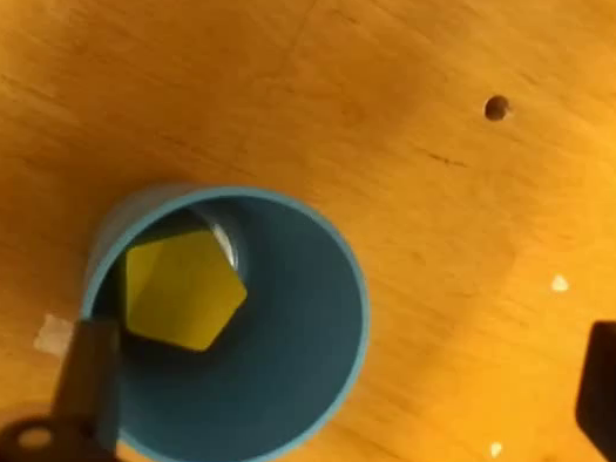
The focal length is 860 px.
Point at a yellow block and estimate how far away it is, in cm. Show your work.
Pixel: (184, 290)
Endpoints: (183, 233), (186, 349)
Apparent span = sqrt((186 - 183)**2 + (349 - 233)**2) = 116 px
Physical span ~ 3.7 cm
Depth = focal length * physical span / apparent span = 860 * 3.7 / 116 = 27.4 cm
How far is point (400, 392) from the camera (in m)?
0.345
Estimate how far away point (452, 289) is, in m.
0.338
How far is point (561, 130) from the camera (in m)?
0.331
